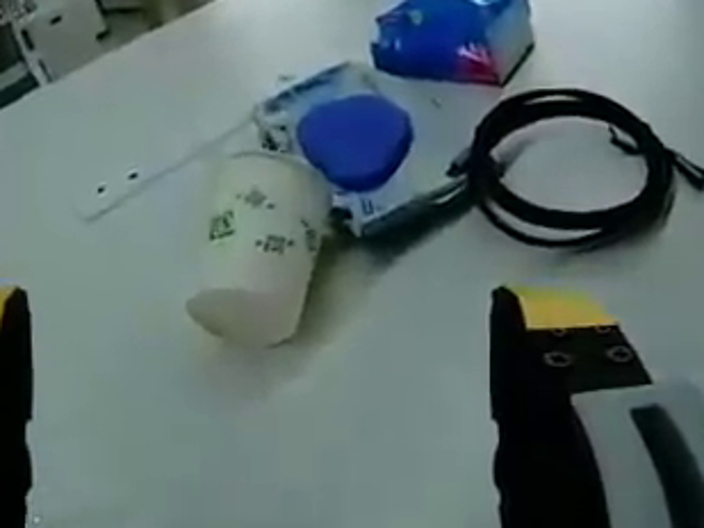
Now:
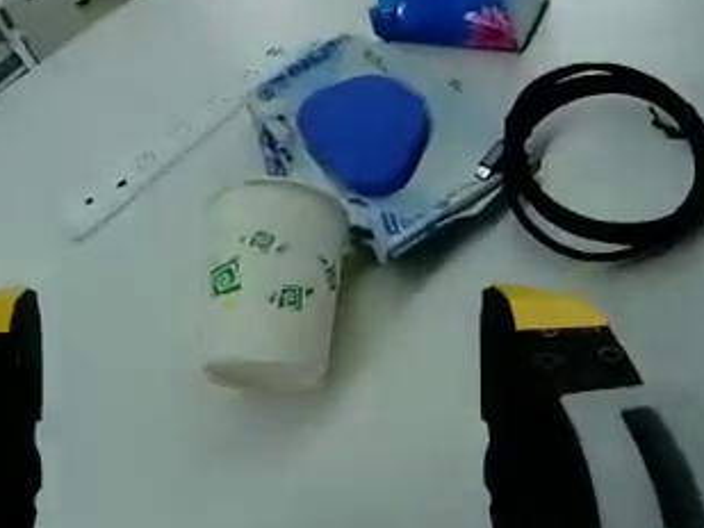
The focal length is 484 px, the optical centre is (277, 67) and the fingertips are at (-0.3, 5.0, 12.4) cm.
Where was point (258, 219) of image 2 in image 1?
[253, 181]
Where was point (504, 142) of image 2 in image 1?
[473, 147]
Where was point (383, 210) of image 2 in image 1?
[362, 197]
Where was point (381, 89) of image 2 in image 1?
[371, 106]
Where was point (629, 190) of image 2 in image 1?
[584, 191]
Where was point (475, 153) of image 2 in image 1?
[447, 156]
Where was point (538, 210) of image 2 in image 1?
[500, 203]
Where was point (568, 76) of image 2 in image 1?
[537, 99]
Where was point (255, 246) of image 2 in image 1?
[249, 202]
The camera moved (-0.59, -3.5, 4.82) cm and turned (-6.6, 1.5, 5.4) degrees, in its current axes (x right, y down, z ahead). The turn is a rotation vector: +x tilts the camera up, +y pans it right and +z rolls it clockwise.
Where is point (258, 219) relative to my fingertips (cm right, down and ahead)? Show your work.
Same point in image 1: (253, 181)
Lens distortion: small
With the camera's turn undone = (253, 181) rotated by (6.6, -1.5, -5.4) degrees = (249, 126)
Parallax in y = 126 − 219 = -93 px
Pixels from centre = 126 − 67 = 59 px
Depth = (focal length × move down − pixels from centre × move ahead) / parallax = (484 × (-3.5) − 59 × 4.82) / (-93) = (-1694 − 284.38) / (-93) = -1978.38 / (-93) = 21.3 cm
Right of the camera ≈ -0.8 cm
Down from the camera ≈ 6.9 cm
Offset = (right, down, depth) − fingertips = (-0.8, 6.9, 21.3) − (-0.3, 5.0, 12.4) = (-0.5, 1.9, 8.9) cm
Would closing now pinch that exact spot? no
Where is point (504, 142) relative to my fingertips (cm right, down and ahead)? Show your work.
Same point in image 1: (473, 147)
Lens distortion: noticeable, but triangulation still works here
With the camera's turn undone = (473, 147) rotated by (6.6, -1.5, -5.4) degrees = (460, 72)
Parallax in y = 72 − 142 = -70 px
Pixels from centre = 72 − 67 = 5 px
Depth = (focal length × move down − pixels from centre × move ahead) / parallax = (484 × (-3.5) − 5 × 4.82) / (-70) = (-1694 − 24.1) / (-70) = -1718.1 / (-70) = 24.5 cm
Right of the camera ≈ 12.7 cm
Down from the camera ≈ 4.1 cm
Offset = (right, down, depth) − fingertips = (12.7, 4.1, 24.5) − (-0.3, 5.0, 12.4) = (13.0, -0.9, 12.1) cm
Would closing now pinch that exact spot? no
